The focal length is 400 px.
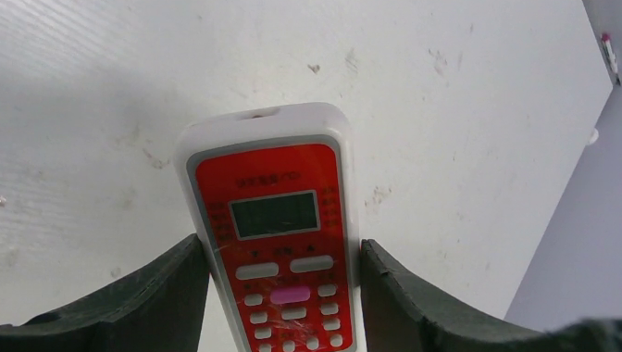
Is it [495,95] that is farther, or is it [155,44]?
[495,95]

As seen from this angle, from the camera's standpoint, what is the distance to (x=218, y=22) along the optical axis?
24.7 centimetres

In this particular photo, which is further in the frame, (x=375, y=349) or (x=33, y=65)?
(x=33, y=65)

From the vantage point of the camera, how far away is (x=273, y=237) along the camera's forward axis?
0.127m

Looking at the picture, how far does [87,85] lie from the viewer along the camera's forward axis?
0.211 m

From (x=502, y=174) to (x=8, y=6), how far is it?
0.559m

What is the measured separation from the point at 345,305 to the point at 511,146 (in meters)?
0.495

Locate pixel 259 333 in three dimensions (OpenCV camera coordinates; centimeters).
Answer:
(-1.9, 5.9, 14.7)

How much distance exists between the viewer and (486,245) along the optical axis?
1.964ft

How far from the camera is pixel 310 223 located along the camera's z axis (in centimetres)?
12.5

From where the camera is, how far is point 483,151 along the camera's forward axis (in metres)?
0.508

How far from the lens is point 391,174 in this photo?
40.2cm

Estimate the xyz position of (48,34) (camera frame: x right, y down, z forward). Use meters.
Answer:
(-0.128, -0.069, 0.194)

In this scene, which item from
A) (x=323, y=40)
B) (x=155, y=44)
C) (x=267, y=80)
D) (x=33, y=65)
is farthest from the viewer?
(x=323, y=40)

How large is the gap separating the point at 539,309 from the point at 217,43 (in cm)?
80.8

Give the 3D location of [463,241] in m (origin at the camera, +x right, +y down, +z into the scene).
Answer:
(0.207, 0.089, 0.546)

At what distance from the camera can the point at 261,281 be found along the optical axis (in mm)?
134

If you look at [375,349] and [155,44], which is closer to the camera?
[375,349]

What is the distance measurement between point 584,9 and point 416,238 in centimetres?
43.6

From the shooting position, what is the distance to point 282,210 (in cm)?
12.2

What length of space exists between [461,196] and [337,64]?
0.907 feet

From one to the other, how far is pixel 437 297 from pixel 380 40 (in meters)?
0.288

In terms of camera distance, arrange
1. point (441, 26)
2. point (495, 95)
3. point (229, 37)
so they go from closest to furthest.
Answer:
point (229, 37), point (441, 26), point (495, 95)
